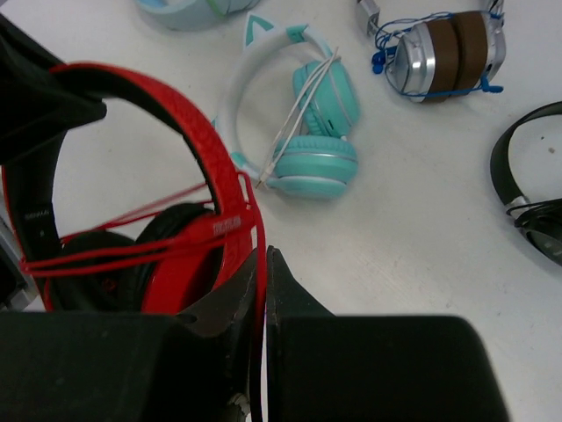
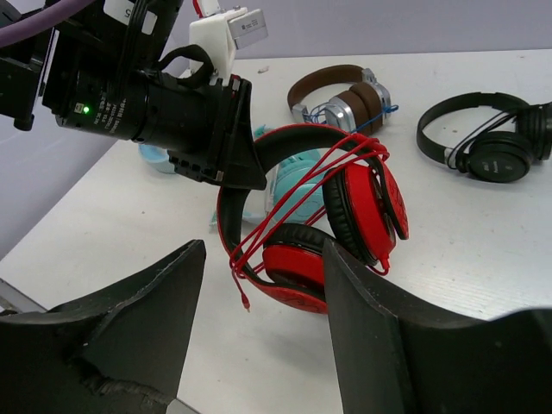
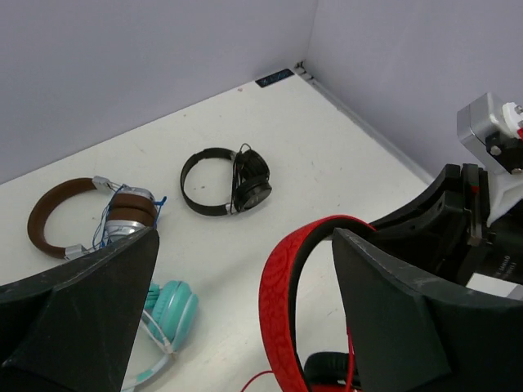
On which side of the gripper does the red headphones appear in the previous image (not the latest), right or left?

right

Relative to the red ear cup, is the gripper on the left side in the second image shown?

Yes

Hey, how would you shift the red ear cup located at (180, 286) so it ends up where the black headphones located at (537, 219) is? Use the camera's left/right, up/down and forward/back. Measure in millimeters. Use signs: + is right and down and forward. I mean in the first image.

(289, -35, 124)

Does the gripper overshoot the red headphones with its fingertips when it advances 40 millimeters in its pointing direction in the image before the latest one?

No

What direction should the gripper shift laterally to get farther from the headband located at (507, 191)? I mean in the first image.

left

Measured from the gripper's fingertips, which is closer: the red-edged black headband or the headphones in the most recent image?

red-edged black headband

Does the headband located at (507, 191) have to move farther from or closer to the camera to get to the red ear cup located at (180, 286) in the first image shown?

closer

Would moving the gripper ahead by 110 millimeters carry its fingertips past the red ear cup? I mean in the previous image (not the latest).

Yes

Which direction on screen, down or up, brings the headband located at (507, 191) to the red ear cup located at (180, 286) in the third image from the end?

down

